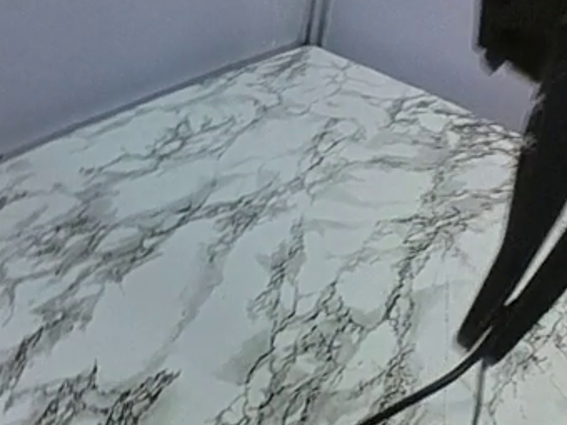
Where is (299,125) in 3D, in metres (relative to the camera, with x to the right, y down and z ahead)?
(0.018, -0.101, 0.649)

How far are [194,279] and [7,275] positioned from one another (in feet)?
0.504

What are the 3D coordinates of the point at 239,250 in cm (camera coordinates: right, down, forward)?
(-3.7, 3.2, 47.0)

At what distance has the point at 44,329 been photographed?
37.8 cm

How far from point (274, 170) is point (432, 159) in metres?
0.186

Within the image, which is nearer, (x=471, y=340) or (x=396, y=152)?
(x=471, y=340)

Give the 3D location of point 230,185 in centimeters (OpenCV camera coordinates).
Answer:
(-5.1, -2.6, 54.2)

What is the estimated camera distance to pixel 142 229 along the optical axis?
1.571 feet

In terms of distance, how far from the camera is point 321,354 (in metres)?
0.391

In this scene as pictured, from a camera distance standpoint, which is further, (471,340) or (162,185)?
(162,185)

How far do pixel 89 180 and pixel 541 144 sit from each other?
1.570 ft

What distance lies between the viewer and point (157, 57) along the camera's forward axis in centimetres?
68.2

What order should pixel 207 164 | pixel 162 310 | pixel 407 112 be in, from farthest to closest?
pixel 407 112
pixel 207 164
pixel 162 310

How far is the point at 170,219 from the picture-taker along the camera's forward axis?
0.493 metres

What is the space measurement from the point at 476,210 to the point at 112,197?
35.7cm

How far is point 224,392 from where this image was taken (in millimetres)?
358

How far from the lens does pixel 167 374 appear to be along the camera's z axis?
363 mm

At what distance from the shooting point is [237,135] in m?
0.618

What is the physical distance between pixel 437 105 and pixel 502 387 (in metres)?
0.455

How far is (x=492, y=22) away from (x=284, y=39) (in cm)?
75.5

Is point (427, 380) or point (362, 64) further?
point (362, 64)

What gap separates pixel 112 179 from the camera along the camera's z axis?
1.741 feet

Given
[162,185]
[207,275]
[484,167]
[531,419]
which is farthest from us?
[484,167]
